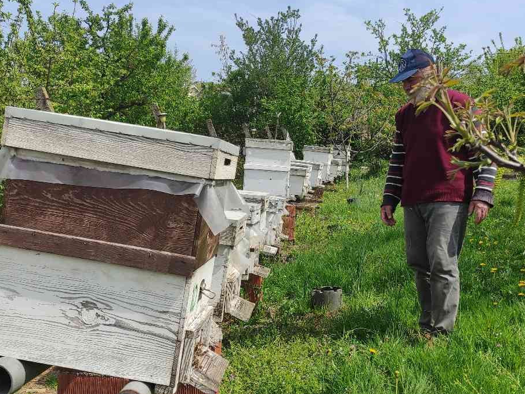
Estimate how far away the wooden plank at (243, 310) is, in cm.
401.6
